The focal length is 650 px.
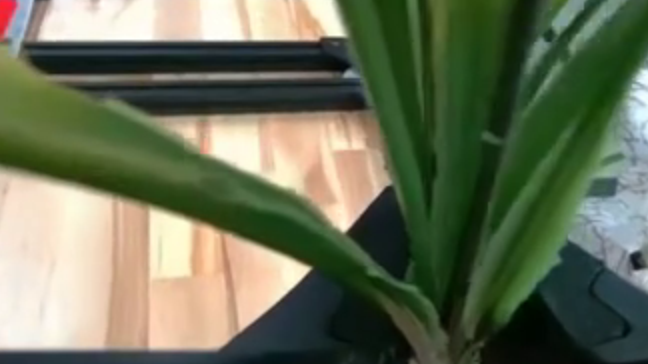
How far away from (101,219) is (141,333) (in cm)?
9.0

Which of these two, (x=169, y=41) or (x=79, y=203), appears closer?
(x=79, y=203)

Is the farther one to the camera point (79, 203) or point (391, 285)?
point (79, 203)

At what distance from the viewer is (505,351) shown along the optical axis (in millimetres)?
81

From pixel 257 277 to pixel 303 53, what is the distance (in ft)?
0.741

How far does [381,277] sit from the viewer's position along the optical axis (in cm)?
7.0

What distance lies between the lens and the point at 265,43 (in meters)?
0.568

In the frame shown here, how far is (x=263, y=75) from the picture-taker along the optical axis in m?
0.553

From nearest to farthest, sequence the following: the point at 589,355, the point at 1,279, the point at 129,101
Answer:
the point at 589,355 < the point at 1,279 < the point at 129,101

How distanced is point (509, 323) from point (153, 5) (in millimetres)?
605

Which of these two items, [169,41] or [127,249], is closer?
[127,249]

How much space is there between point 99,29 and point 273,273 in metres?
0.299

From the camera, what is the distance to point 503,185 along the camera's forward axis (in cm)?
7.7

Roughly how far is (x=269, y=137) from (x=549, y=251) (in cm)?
44.3

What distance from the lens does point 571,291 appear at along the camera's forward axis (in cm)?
6.9

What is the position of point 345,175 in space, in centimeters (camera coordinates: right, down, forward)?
(1.7, -0.6, 48.8)

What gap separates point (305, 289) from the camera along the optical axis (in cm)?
7.1

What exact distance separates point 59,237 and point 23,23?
215mm

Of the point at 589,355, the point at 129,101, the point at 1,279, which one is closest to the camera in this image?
the point at 589,355

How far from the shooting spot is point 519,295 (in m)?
0.074

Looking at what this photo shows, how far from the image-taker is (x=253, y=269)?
422 mm

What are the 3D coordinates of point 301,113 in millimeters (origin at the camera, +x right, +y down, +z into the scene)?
(-18, -57, 533)

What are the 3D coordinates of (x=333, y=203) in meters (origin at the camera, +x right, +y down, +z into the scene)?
(0.007, 0.014, 0.467)
